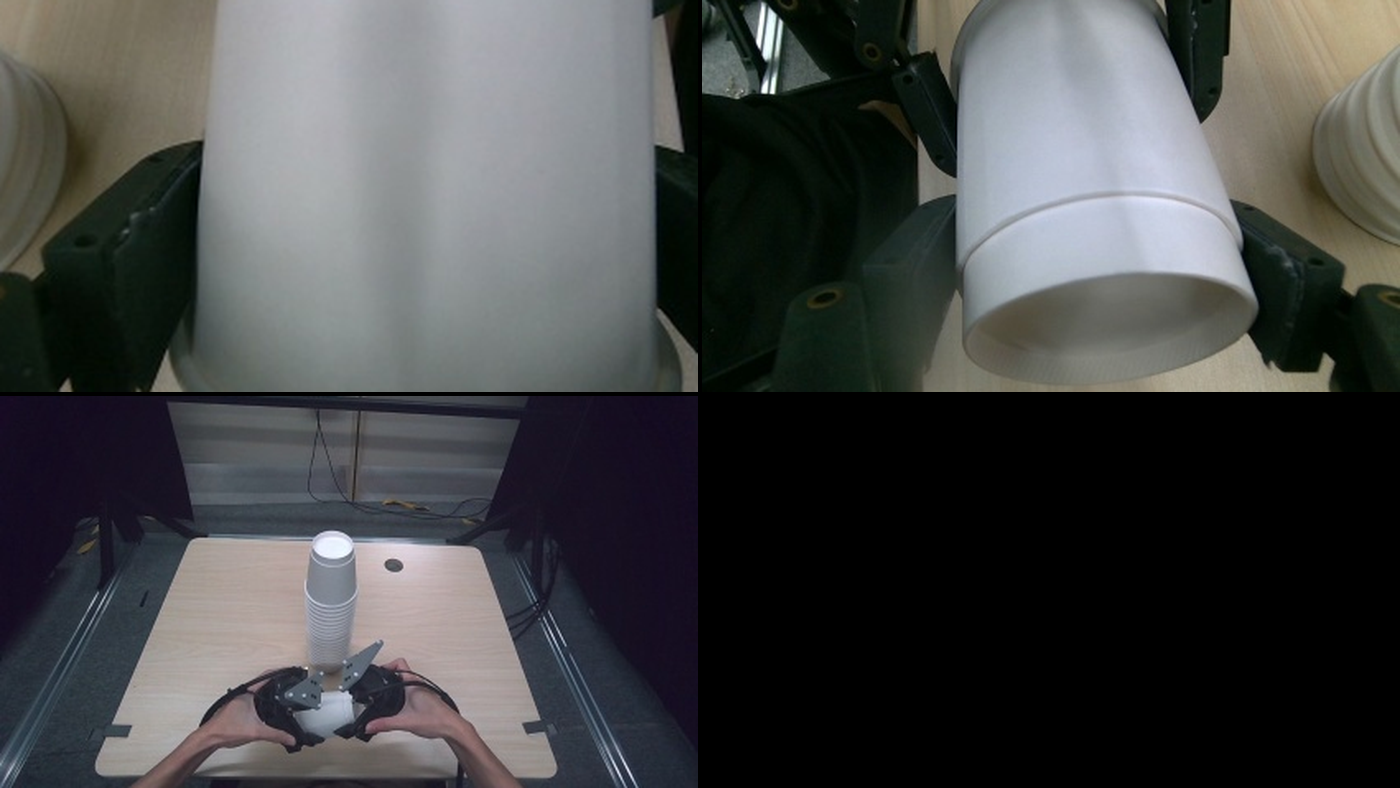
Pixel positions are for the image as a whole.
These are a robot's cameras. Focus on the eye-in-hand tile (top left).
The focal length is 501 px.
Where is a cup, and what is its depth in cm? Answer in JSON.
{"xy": [427, 88], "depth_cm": 5.5}
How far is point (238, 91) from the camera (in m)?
0.07
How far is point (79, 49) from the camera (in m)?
0.18
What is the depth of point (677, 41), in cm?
22.6
